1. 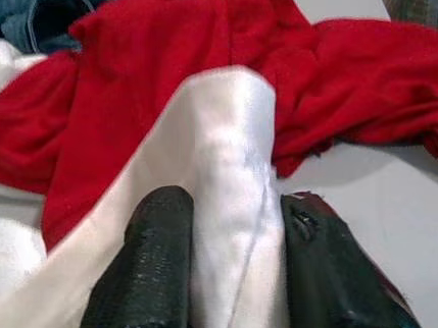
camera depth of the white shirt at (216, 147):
9.0 cm
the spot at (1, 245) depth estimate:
19.6 cm
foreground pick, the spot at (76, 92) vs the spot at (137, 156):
The spot at (137, 156)
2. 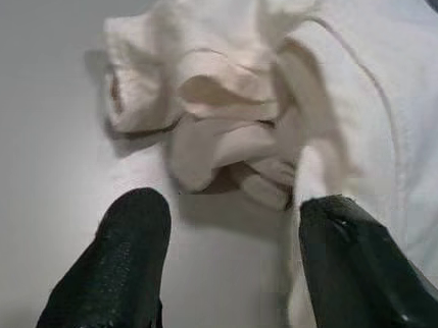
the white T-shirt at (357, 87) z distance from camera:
15.7 cm
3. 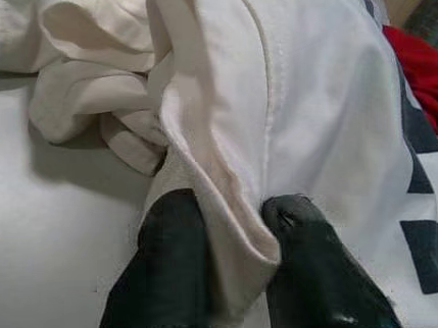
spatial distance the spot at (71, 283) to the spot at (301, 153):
9.8 cm
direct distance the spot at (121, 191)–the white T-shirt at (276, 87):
11.0 cm
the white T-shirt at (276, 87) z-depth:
10.2 cm
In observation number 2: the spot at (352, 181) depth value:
14.2 cm
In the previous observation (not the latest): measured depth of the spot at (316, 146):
15.8 cm
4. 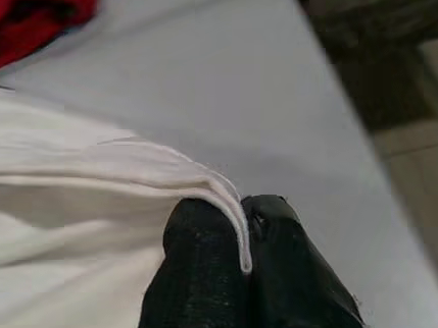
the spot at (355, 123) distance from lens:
18.5 cm
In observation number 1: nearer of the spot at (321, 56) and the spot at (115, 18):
The spot at (115, 18)
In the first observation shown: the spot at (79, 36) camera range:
22.2 cm
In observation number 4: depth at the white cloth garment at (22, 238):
15.3 cm
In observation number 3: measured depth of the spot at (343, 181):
13.0 cm
